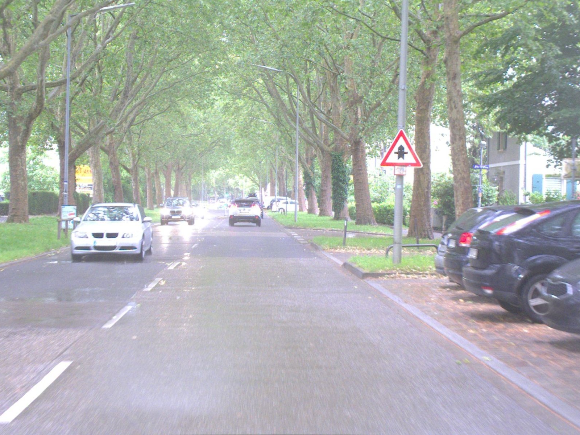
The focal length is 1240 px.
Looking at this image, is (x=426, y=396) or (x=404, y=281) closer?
(x=426, y=396)

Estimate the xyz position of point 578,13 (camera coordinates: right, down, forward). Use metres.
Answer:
(8.24, -5.77, 35.61)

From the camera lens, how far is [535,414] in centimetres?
885

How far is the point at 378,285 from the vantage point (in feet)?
70.7

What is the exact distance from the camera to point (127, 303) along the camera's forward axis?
1740 centimetres

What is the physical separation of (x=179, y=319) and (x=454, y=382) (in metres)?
5.36

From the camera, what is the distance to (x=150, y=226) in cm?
3079

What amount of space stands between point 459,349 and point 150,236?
1879cm

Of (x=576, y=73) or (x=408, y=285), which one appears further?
(x=576, y=73)

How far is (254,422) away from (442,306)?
8.84 metres

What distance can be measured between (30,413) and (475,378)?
12.5 feet

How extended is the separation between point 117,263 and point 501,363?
1731 centimetres

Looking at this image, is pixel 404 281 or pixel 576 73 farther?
pixel 576 73

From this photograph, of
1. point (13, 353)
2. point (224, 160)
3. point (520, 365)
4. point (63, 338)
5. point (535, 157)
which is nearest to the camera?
point (520, 365)

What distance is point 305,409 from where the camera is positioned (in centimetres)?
896

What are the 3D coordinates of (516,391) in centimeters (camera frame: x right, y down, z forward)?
(182, 139, 1000)

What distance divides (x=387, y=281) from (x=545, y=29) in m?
21.1

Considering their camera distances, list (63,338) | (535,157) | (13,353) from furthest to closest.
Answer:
(535,157), (63,338), (13,353)

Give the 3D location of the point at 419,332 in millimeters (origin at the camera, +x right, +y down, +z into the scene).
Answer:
(1485, 1311, 14302)

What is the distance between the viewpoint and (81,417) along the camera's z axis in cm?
874

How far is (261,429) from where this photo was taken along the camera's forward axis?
8240 mm

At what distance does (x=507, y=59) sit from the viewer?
163 feet

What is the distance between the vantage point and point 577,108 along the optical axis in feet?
115
